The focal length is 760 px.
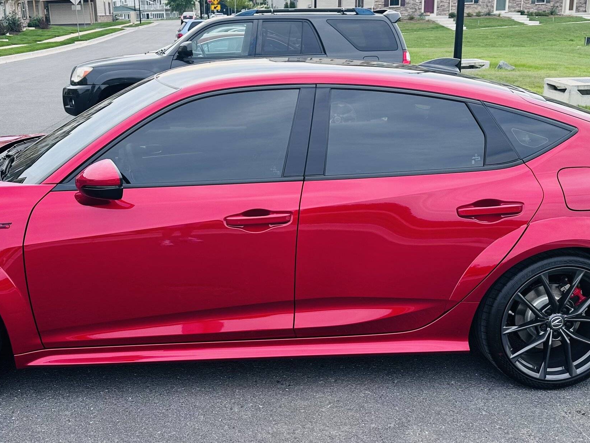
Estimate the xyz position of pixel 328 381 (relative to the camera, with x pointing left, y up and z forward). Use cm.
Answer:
(-16, -79, 379)

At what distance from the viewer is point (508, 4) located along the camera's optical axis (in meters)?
62.2

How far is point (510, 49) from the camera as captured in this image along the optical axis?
32713 mm

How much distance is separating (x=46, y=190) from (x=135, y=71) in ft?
26.1

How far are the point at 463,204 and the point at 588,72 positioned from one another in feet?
60.2

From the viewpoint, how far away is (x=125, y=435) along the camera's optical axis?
10.6ft

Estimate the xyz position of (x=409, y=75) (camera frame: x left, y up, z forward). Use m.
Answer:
(-0.56, 0.72, 3.84)

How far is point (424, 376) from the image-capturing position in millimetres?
3884

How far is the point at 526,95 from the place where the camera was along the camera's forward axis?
13.1ft

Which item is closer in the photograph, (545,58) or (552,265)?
(552,265)

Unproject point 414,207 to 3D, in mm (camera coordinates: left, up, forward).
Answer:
(-532, 63, 3481)

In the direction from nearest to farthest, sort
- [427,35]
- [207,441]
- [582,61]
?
1. [207,441]
2. [582,61]
3. [427,35]

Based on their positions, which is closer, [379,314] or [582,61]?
[379,314]

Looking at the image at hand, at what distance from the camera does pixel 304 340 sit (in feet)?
11.8

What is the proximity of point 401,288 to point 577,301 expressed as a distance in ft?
2.86

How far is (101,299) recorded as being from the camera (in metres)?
3.37

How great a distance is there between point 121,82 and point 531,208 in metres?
8.40

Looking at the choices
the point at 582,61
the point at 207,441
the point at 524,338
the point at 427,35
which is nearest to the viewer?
the point at 207,441

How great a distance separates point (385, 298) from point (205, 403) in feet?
3.17

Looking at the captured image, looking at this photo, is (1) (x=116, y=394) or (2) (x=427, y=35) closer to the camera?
(1) (x=116, y=394)

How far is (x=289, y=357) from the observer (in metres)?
3.83

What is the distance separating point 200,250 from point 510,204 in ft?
4.65

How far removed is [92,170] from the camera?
3183mm
